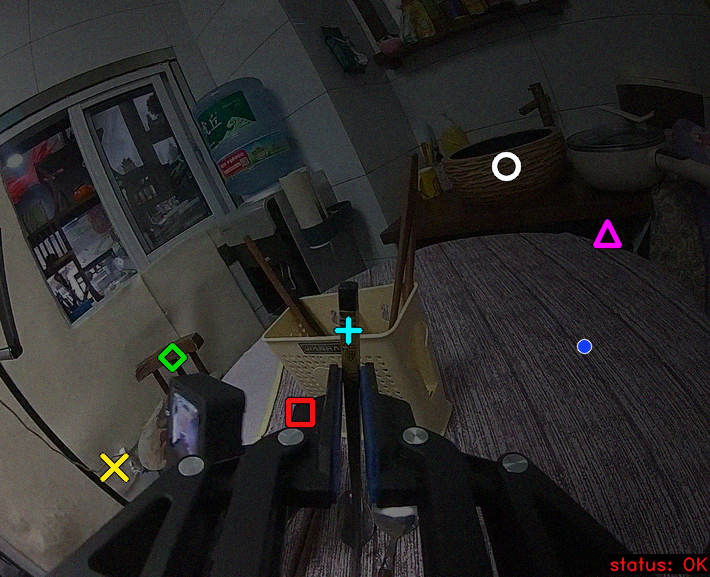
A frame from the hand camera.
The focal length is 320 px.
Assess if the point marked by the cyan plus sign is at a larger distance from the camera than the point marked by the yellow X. nope
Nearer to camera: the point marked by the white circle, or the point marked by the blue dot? Going with the point marked by the blue dot.
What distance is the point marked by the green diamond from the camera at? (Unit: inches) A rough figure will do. 33 in.
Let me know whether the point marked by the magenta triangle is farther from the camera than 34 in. nope
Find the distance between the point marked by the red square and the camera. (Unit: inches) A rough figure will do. Around 4 in.
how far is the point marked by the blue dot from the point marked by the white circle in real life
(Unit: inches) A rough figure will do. That's roughly 21 in.
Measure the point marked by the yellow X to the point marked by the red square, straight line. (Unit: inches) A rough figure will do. Somewhere around 45 in.
